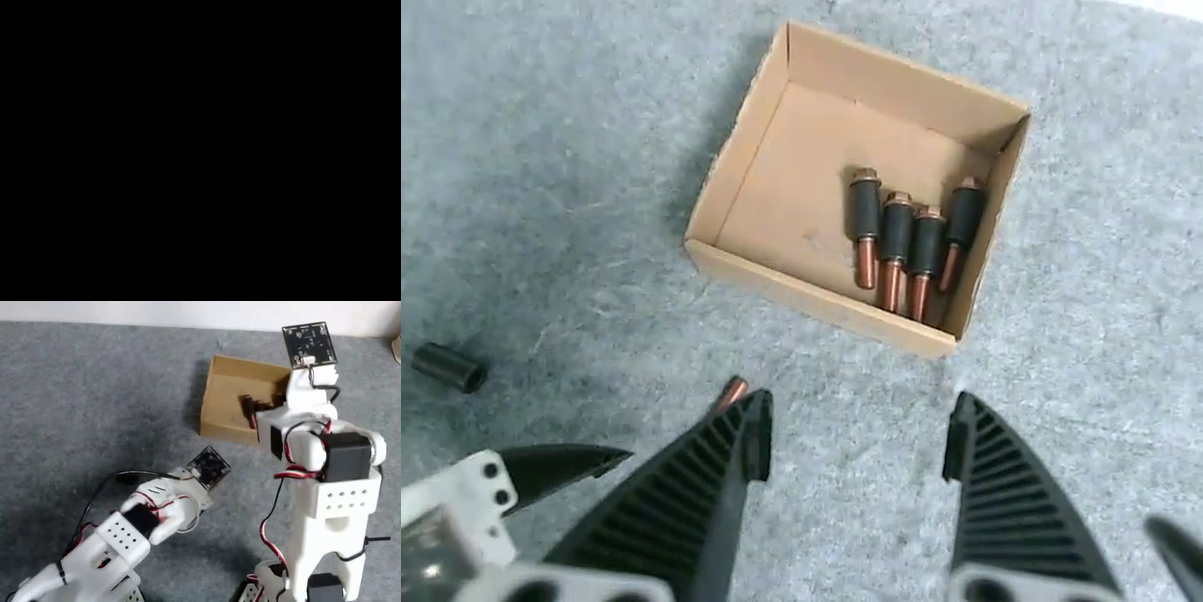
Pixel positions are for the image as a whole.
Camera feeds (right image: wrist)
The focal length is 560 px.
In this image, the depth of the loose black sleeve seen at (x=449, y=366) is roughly 0.313 m.
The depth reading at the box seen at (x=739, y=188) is 0.358 m.
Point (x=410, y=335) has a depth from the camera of 0.329 m.
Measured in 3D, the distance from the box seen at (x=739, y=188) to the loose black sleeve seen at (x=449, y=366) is 0.194 m.
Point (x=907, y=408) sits 0.328 m from the camera.
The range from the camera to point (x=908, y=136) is 0.374 m.
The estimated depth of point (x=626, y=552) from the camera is 0.082 m.
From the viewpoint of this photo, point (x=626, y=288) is 0.340 m away.
